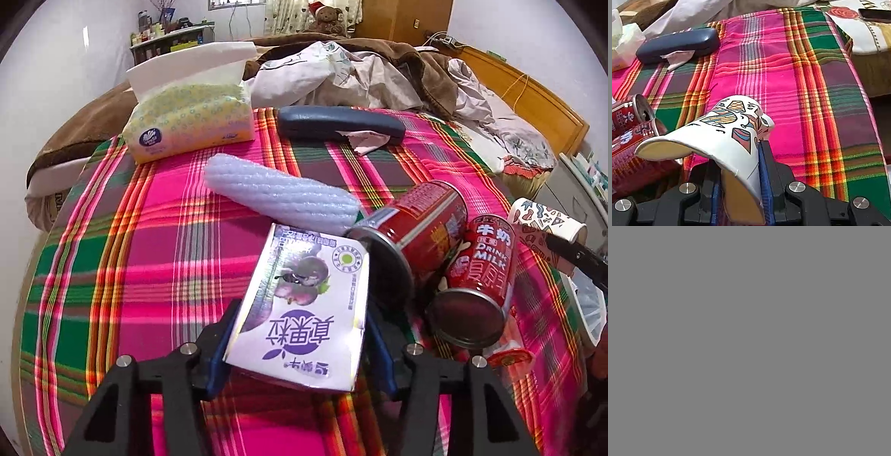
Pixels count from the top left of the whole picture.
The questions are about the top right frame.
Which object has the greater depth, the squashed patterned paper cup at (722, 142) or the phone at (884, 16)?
phone

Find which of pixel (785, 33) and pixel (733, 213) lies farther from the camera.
pixel (785, 33)

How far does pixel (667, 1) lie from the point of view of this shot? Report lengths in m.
0.503

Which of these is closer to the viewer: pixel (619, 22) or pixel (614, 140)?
pixel (614, 140)

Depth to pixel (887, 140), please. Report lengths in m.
0.477

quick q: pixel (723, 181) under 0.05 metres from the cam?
No

